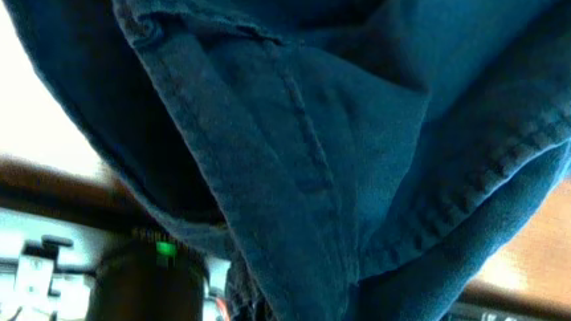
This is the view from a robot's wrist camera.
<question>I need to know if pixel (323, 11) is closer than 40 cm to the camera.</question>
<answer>yes</answer>
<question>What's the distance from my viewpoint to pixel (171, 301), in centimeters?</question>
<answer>25.3 cm</answer>
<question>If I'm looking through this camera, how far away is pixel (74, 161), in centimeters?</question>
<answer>25.0 cm</answer>
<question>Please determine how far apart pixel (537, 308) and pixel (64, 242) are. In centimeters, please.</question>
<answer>40.0 cm</answer>
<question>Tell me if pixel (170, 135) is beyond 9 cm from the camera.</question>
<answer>yes</answer>
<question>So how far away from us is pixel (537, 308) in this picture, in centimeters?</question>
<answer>38.4 cm</answer>
